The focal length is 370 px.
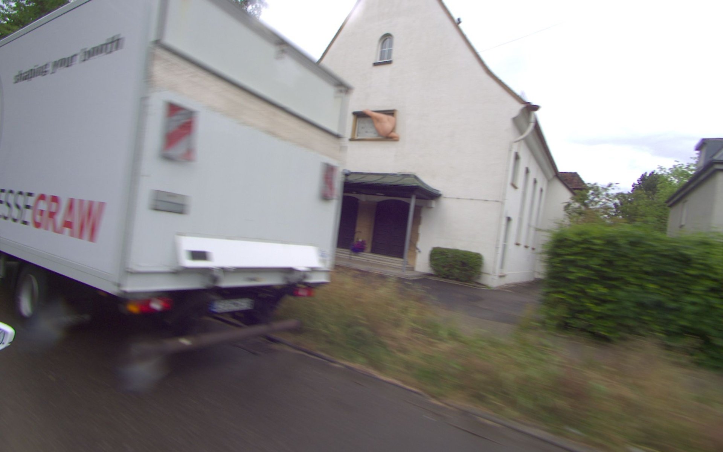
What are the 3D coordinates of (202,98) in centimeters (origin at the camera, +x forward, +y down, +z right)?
(309, -109, -133)

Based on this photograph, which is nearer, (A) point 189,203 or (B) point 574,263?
(A) point 189,203

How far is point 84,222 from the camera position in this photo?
3.19 metres

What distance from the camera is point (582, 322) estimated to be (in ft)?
22.5

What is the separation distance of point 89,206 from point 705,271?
27.3 ft

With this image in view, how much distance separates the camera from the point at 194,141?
302 centimetres

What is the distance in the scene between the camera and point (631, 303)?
626cm

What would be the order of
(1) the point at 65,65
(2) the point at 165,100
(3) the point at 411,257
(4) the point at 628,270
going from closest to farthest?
(2) the point at 165,100, (1) the point at 65,65, (4) the point at 628,270, (3) the point at 411,257

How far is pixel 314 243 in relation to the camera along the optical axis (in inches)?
179

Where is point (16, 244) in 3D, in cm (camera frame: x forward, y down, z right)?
(393, 8, -367)

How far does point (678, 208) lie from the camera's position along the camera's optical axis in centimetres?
2055

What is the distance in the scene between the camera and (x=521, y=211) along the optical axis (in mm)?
17937

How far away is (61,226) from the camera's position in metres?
3.41

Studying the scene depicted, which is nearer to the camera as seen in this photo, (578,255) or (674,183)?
(578,255)

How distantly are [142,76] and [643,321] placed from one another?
25.6ft

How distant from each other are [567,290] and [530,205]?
13.5m

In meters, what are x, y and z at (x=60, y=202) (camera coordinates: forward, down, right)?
(3.48, -0.31, -2.83)

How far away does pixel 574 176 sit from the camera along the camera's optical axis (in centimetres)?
2799

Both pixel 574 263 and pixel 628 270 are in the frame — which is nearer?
pixel 628 270

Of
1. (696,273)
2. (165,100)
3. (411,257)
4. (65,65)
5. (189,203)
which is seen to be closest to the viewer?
(165,100)

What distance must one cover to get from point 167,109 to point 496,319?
7009mm

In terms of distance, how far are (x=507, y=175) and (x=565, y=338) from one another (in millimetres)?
8160

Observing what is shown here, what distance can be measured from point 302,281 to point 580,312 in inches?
218
